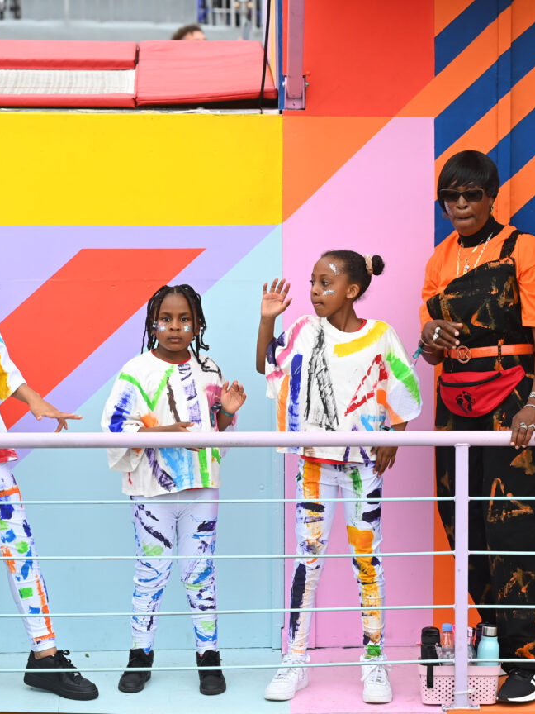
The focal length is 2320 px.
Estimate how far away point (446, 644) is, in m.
8.30
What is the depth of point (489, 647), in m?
7.89
